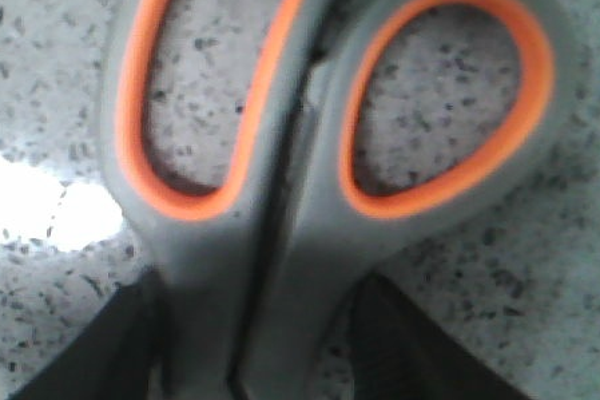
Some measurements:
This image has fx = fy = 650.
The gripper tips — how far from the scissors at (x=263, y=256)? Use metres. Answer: I'd put it at 0.013 m.
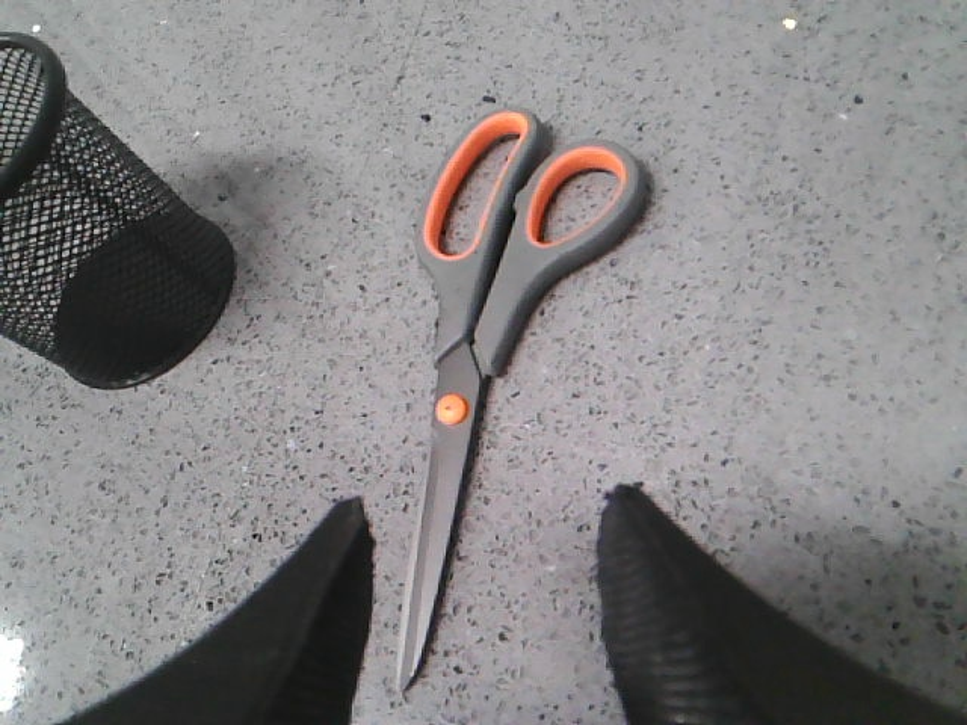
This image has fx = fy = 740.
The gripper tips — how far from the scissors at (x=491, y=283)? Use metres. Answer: I'd put it at 0.146 m.
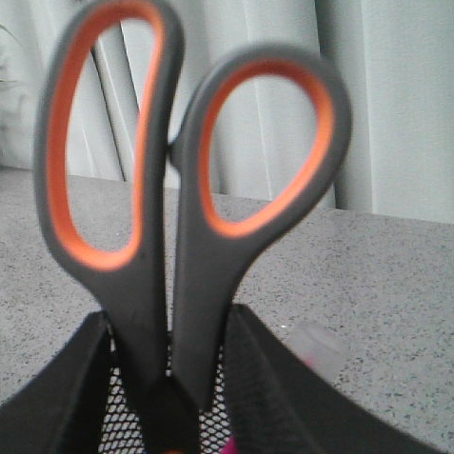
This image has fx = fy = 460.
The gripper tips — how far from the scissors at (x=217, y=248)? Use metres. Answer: I'd put it at 0.032 m.
